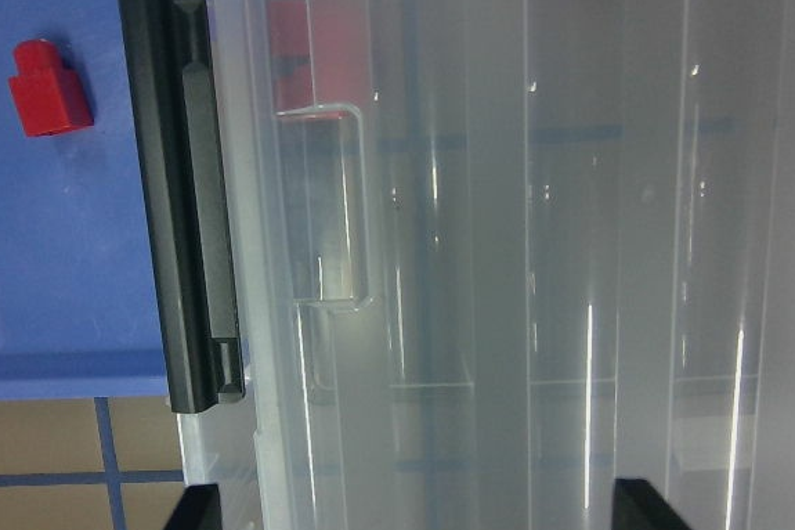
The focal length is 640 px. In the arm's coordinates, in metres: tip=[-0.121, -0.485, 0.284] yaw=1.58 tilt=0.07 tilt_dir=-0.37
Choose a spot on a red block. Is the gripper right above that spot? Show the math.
Red block: at (47, 90)
Where the gripper would land: (394, 274)
Gap right in the image ≈ -0.217 m
Gap up in the image ≈ 0.126 m
Image right, in the arm's axes = (cos(yaw), sin(yaw)) = (cos(1.58), sin(1.58)) = (-0.009, 1.000)
Image up, in the arm's axes = (-sin(yaw), cos(yaw)) = (-1.000, -0.009)
Move = gap right * image right + gap up * image up = -0.217 * (-0.009, 1.000) + 0.126 * (-1.000, -0.009) = (-0.124, -0.218) m
Goal = tip + move = (-0.121, -0.485) + (-0.124, -0.218) = (-0.245, -0.703) m
Length of the move = sqrt((-0.124)^2 + (-0.218)^2) = 0.251 m
Lined up (within 0.02 m)? 0.251 >= 0.02, so no
